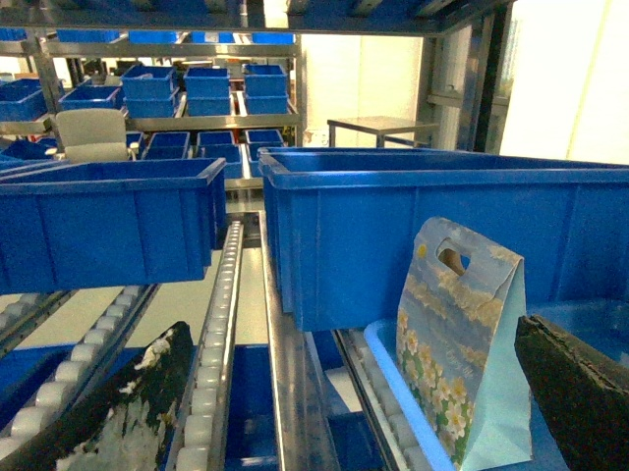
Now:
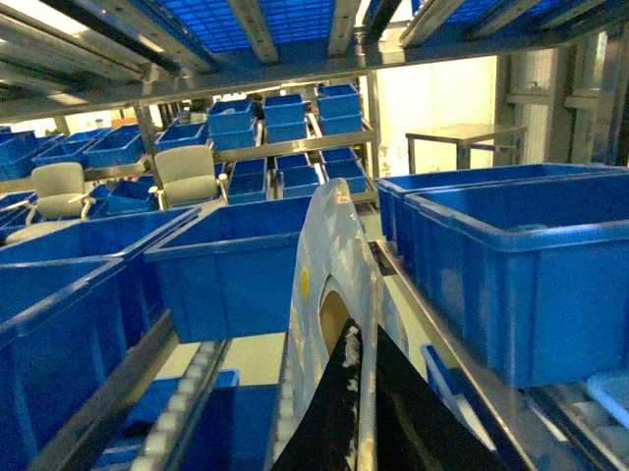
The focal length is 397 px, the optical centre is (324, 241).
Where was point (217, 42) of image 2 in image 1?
out of view
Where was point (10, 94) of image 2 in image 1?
out of view
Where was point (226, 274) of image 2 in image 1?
[52, 218]
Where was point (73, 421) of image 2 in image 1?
out of view
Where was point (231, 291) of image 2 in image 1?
[58, 238]
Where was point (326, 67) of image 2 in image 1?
[207, 22]
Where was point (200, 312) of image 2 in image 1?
[21, 259]
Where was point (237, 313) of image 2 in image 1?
[66, 262]
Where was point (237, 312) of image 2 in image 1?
[66, 261]
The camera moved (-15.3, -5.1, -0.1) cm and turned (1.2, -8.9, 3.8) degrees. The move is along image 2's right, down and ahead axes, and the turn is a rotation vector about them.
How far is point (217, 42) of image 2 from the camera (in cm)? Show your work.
Match in image 1: out of view, so can't triangulate
Estimated depth ≈ 78.1 cm
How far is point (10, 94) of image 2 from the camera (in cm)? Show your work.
Match in image 1: out of view, so can't triangulate
Estimated depth ≈ 87.6 cm
